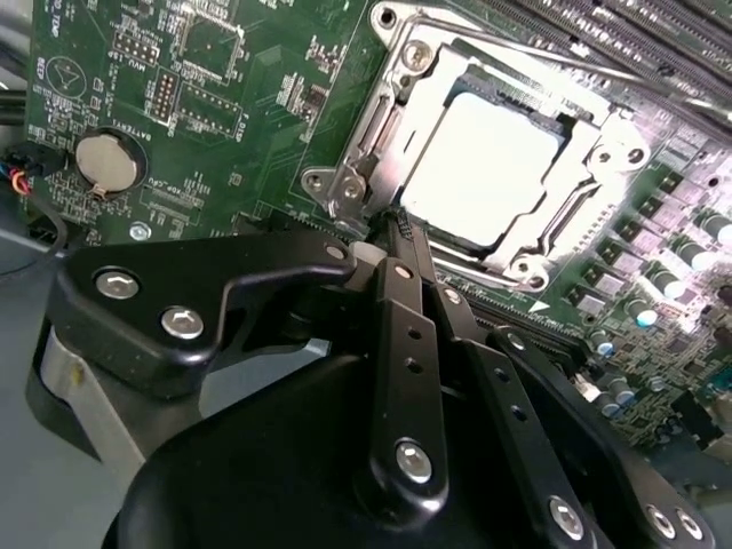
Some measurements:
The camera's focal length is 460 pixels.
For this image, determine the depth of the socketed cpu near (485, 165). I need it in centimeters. Approx. 14.7 cm
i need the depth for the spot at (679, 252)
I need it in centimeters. Approx. 16.9 cm
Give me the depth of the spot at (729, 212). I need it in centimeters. Approx. 16.2 cm
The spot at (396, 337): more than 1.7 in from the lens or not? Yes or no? Yes
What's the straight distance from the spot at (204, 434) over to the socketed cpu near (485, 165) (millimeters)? Approx. 118 mm
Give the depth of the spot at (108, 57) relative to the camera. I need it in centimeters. Approx. 14.0 cm
